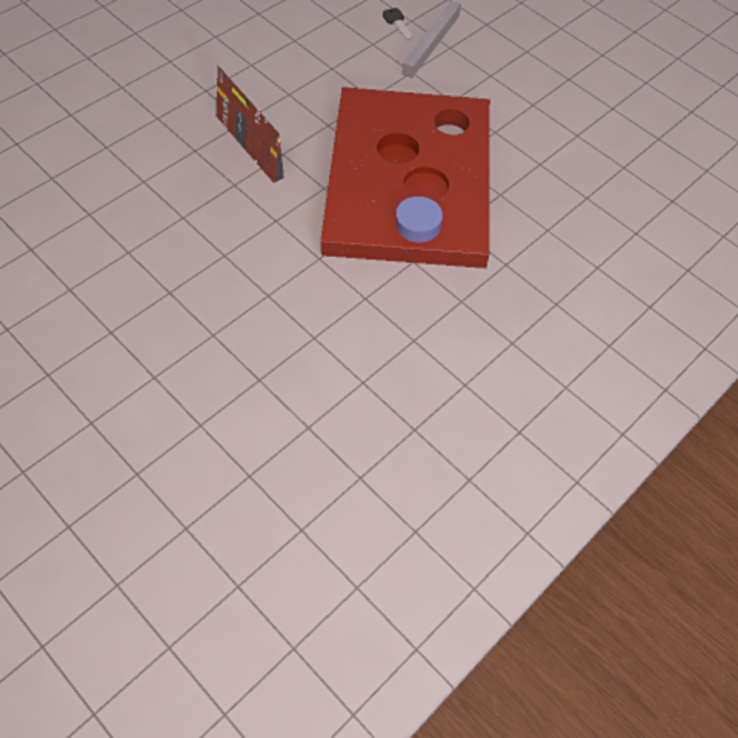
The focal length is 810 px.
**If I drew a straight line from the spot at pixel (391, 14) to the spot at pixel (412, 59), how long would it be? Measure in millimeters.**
~84 millimetres.

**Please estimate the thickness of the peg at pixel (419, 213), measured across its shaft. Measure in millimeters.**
~37 millimetres.

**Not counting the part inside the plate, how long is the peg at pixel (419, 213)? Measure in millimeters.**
~13 millimetres.

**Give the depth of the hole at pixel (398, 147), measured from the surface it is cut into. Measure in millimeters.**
~14 millimetres.

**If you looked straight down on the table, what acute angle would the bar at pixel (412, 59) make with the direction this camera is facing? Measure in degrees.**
~27°.

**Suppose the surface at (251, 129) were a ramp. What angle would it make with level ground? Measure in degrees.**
~78°.

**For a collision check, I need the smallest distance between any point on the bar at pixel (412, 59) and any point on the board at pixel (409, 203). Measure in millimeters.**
~41 millimetres.

